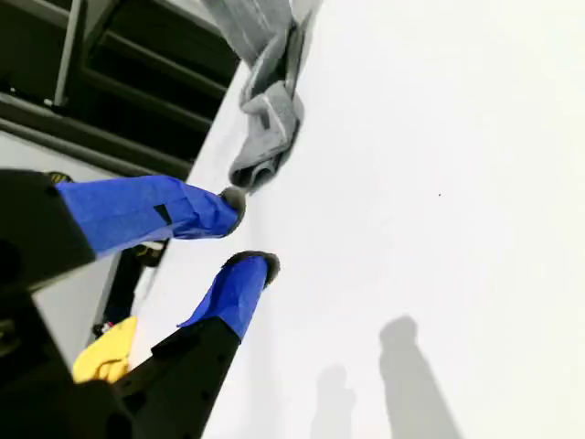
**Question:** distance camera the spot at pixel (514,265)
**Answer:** Around 135 millimetres.

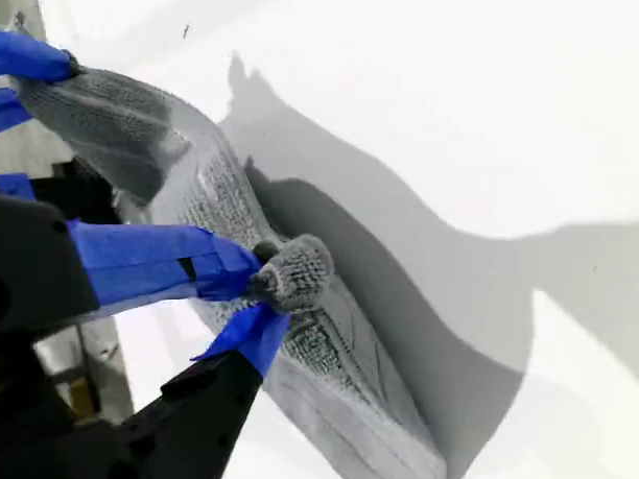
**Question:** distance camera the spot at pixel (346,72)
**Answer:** Around 207 millimetres.

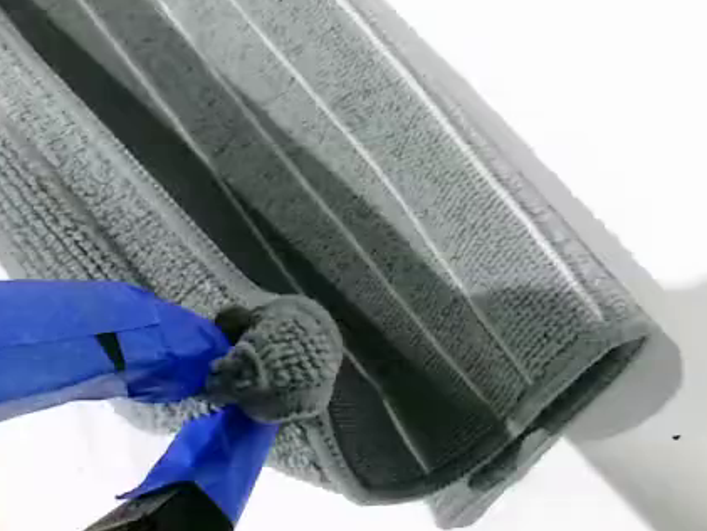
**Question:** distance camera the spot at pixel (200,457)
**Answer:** Around 120 millimetres.

